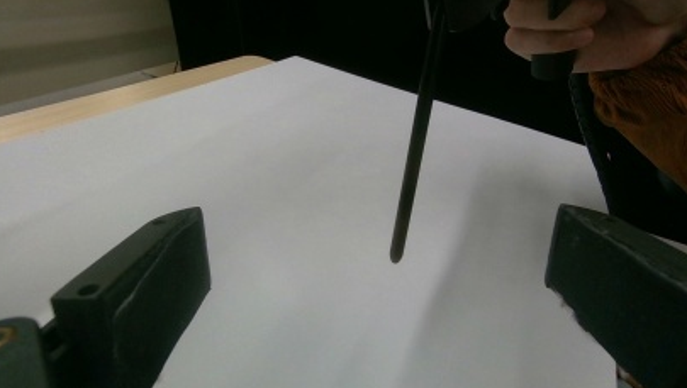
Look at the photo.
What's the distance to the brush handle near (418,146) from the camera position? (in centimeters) 14.7 cm from the camera.
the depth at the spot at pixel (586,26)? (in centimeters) 19.7 cm from the camera.
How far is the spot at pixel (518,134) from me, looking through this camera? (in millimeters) Its depth is about 487 mm.
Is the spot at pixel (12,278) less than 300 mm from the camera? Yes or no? yes
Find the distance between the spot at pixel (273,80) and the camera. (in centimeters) Approximately 53.5 cm.
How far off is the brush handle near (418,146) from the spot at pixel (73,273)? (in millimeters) Roughly 223 mm in a straight line.
